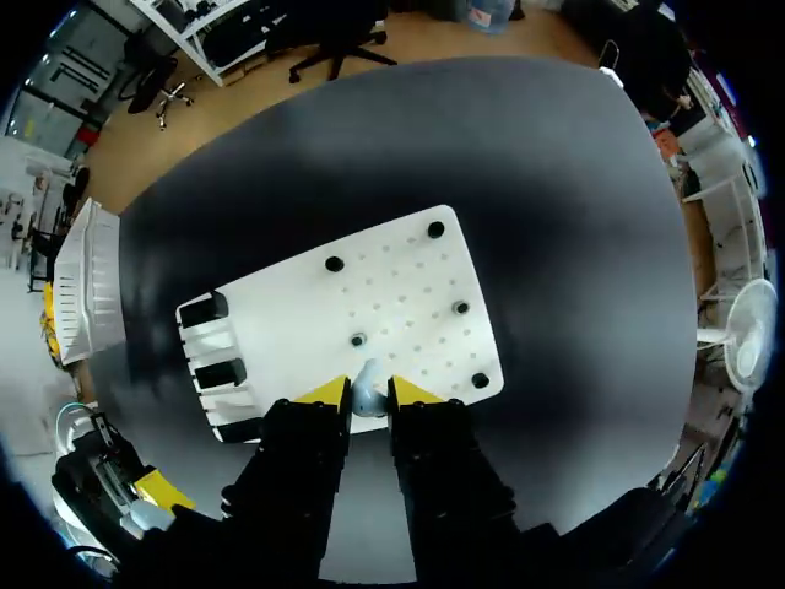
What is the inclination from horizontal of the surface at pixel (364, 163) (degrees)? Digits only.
0
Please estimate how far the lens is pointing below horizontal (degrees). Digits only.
86
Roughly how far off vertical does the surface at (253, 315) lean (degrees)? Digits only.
89
